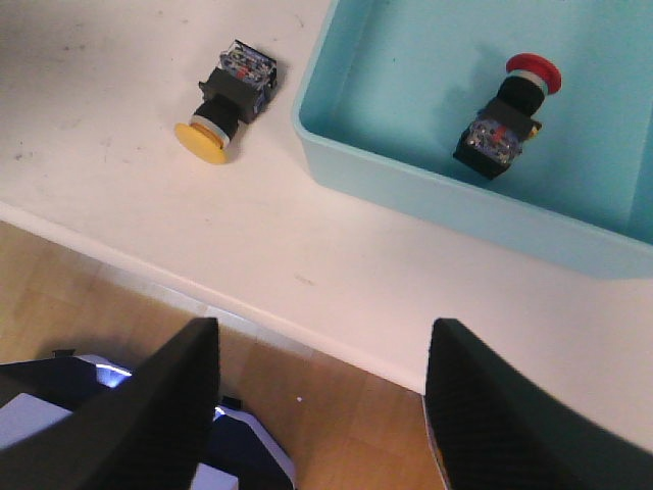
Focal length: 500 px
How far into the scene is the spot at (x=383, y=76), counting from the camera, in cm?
36.8
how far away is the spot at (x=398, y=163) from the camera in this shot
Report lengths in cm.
25.1
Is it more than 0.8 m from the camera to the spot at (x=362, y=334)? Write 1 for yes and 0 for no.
0
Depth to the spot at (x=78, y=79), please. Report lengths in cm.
36.3
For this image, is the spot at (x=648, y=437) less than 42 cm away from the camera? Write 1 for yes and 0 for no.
1
